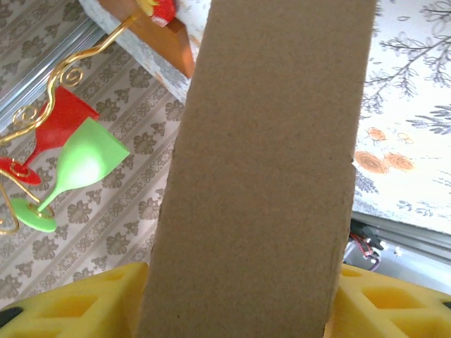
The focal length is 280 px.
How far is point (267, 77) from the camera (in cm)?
6.8
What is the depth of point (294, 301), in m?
0.064
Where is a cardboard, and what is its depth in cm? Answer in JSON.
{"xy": [252, 230], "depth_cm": 6.5}
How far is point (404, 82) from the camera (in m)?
0.180
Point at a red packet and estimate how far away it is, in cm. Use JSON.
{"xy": [163, 15], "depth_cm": 31.8}
